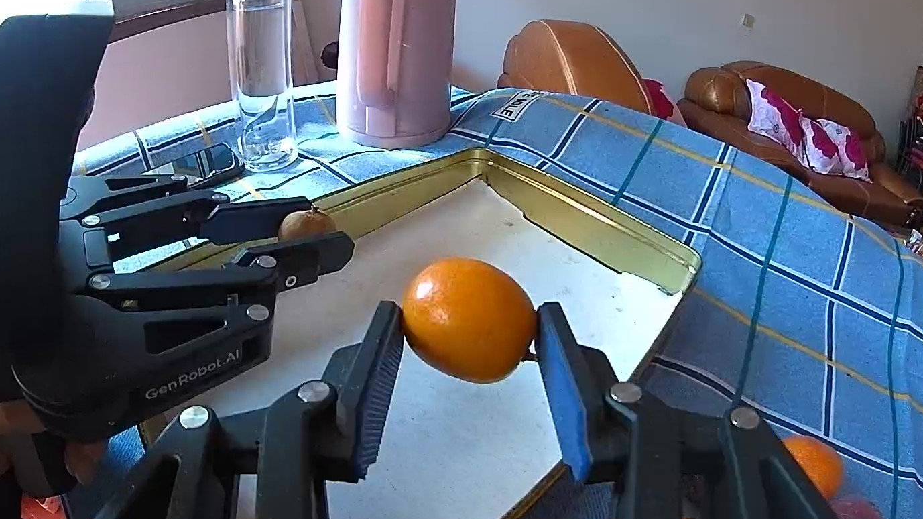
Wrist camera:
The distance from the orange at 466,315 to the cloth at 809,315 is 12.5 in.
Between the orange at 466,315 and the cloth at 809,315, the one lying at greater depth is the cloth.
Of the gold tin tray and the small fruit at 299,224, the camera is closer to the small fruit.
